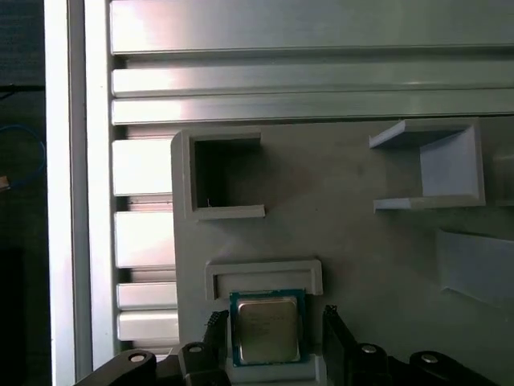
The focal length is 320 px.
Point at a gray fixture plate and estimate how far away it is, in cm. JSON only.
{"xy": [316, 176], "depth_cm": 17.1}
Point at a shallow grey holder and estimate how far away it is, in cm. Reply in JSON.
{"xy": [446, 141], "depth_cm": 14.8}
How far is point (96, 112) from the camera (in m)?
0.177
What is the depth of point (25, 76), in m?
1.034
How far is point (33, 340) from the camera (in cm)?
100.6
